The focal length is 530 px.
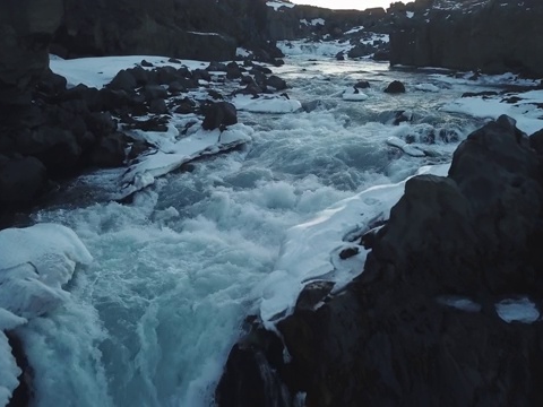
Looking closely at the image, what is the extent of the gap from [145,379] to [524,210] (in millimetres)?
4870

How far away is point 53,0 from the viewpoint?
1225 cm

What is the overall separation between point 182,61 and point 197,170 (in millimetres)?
19261

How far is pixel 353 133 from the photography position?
1519 cm

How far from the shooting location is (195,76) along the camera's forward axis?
971 inches

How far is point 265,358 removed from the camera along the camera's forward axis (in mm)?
5855

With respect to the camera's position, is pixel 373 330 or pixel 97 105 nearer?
pixel 373 330

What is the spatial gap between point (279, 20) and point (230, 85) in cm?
3802

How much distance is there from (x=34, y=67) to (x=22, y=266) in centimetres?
710

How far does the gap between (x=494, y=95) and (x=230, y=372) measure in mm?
18390

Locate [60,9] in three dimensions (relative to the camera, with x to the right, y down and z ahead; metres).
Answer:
(-5.01, -4.60, 12.50)

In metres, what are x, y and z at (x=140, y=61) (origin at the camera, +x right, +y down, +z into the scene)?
(-6.44, -6.99, 26.00)

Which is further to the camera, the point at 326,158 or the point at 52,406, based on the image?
the point at 326,158

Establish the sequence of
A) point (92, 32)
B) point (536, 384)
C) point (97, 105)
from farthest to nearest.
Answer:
point (92, 32)
point (97, 105)
point (536, 384)

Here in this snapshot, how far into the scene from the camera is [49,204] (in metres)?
10.8

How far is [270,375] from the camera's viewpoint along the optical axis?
576 cm

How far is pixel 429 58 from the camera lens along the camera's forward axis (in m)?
35.4

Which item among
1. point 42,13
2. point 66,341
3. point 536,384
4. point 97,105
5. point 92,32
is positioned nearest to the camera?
point 536,384

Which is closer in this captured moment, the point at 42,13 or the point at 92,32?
the point at 42,13

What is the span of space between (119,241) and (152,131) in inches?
272

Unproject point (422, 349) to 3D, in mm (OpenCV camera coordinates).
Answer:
(1556, 1510, 5485)

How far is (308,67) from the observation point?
35854 mm

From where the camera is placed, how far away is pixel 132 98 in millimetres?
18040
